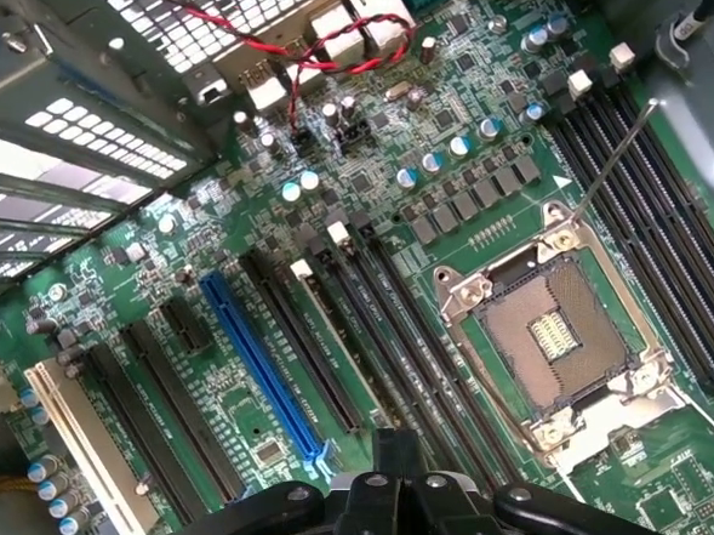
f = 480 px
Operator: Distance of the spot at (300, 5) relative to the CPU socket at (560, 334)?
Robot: 171 mm
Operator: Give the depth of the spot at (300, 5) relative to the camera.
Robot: 174 mm
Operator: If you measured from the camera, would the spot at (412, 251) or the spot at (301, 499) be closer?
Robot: the spot at (301, 499)
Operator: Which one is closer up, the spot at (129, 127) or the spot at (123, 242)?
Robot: the spot at (129, 127)
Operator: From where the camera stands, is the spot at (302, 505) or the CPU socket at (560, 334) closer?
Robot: the spot at (302, 505)
